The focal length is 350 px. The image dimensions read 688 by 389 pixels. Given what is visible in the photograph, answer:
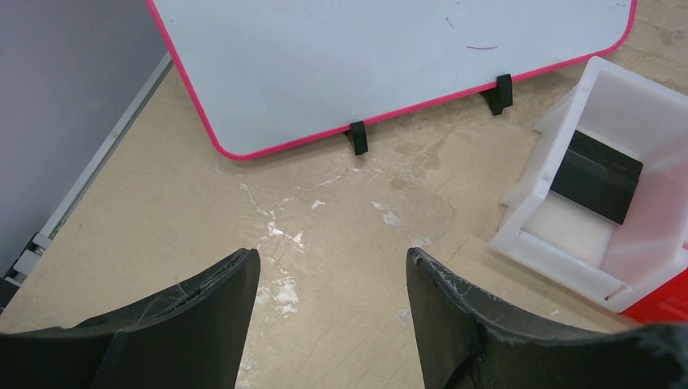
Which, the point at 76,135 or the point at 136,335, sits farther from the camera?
the point at 76,135

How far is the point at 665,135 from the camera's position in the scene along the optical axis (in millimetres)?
314

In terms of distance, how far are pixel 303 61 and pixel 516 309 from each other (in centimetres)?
27.2

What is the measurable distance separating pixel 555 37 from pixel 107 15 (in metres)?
0.440

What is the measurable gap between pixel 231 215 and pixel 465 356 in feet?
0.986

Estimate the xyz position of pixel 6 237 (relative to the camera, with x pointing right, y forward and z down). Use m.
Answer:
(-0.336, 0.339, 0.038)

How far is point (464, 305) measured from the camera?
0.275 feet

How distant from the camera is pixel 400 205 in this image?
344 millimetres

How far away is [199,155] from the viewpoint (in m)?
0.357

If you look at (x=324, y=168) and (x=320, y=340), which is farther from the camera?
(x=324, y=168)

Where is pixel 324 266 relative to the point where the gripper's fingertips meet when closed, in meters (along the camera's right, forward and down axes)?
(-0.016, 0.181, 0.039)

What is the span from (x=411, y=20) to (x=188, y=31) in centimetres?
18.4

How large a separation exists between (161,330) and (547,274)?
313 mm

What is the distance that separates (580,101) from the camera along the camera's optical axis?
0.283 metres

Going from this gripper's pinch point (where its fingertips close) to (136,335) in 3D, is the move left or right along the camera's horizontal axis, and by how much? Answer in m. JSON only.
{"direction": "left", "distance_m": 0.031}

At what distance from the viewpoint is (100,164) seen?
0.372 m

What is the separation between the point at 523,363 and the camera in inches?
2.04

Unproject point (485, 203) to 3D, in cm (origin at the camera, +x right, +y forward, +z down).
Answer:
(13.5, 34.4, 0.6)

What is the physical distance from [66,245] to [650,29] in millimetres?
666

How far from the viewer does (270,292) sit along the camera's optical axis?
32.4 cm

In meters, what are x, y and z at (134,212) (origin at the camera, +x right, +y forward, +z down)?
(-0.213, 0.343, 0.015)

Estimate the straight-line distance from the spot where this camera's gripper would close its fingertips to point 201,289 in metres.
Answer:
0.063

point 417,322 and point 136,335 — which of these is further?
point 417,322

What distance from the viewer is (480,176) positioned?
35.1 centimetres

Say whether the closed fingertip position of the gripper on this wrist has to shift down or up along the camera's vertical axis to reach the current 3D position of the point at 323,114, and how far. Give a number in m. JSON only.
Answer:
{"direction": "up", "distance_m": 0.103}

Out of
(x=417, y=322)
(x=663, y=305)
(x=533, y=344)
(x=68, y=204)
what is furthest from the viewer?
(x=68, y=204)

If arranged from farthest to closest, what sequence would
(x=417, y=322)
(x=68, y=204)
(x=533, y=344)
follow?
(x=68, y=204) → (x=417, y=322) → (x=533, y=344)
